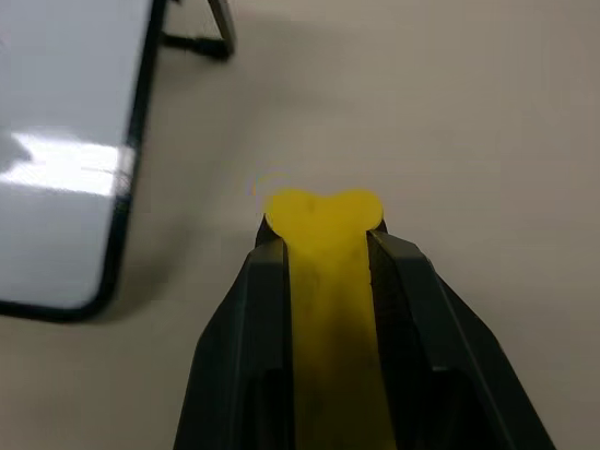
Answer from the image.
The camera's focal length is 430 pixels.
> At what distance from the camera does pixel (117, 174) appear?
~5.3 inches.
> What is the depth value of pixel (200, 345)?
~2.6 inches.
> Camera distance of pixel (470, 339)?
~2.6 inches.
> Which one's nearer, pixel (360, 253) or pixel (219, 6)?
Pixel (360, 253).
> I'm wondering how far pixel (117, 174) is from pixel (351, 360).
~3.7 inches.
